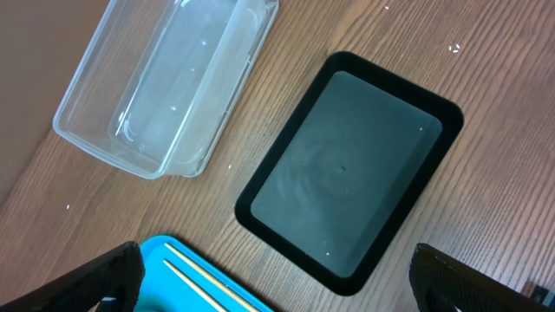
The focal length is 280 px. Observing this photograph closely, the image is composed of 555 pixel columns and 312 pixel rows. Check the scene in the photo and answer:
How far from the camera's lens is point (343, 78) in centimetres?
40.3

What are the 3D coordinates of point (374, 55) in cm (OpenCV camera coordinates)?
(14.2, -14.2, 40.2)

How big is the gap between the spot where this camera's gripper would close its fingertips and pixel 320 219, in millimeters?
301

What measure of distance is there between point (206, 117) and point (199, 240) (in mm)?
182

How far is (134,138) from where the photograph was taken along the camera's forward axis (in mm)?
461

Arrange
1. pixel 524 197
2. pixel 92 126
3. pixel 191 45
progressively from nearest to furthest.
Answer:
pixel 524 197, pixel 92 126, pixel 191 45

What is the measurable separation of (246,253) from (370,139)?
23.6cm

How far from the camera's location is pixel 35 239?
478mm

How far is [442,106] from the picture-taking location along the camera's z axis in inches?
13.58

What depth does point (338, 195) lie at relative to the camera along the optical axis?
384 millimetres

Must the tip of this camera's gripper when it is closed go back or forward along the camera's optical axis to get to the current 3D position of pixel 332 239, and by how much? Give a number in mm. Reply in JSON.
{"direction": "forward", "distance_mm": 283}

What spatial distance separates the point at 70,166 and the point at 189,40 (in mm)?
300

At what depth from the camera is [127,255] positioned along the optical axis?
3.38 inches

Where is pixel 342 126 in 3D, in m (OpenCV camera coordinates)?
(0.095, -0.039, 0.395)

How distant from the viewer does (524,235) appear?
1.097 ft

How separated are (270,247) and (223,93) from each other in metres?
0.23

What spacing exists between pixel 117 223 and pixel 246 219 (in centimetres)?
21.8

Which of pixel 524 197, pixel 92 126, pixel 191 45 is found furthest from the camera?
pixel 191 45

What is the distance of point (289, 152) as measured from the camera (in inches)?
15.97

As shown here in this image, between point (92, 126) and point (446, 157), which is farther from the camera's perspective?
point (92, 126)

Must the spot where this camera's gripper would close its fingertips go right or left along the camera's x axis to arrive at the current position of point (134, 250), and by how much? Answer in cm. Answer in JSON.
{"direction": "left", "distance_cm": 4.5}

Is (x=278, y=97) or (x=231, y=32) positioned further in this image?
(x=278, y=97)

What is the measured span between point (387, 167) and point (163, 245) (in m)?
0.34

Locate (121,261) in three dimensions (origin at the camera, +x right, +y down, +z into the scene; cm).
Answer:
(-4.6, 3.2, 8.3)

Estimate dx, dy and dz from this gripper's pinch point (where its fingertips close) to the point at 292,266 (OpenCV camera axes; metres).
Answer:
(0.024, 0.118, 0.290)

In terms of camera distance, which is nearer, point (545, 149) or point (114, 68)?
point (545, 149)

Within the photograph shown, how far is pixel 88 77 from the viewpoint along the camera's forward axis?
1.275 feet
